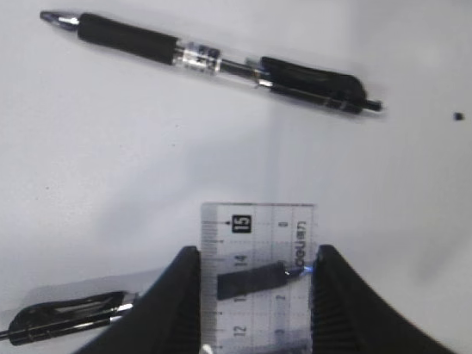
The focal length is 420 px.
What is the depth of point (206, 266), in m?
0.112
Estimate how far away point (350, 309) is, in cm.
8.3
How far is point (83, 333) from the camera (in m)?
0.196
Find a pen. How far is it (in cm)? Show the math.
Pixel: (338, 91)
Opposite edges: (44, 20), (380, 101)
Apparent span = √((380 - 44)² + (101 - 20)²) = 346 px
True span ≈ 14.7 cm
Depth = focal length · true span / apparent span = 420 · 14.7 / 346 = 17.8 cm
